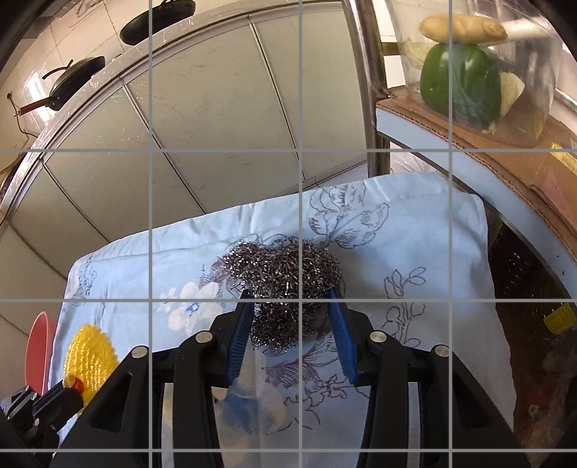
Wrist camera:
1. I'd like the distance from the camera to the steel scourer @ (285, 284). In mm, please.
111
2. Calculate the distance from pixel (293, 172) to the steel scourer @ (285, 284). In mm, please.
762
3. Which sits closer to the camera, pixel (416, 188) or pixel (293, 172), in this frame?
pixel (416, 188)
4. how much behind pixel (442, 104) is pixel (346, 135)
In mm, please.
642
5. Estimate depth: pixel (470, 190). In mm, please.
160
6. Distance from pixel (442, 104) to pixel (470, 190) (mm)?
91
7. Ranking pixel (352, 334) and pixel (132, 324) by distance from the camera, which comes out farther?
pixel (132, 324)
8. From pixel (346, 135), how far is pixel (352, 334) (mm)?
865
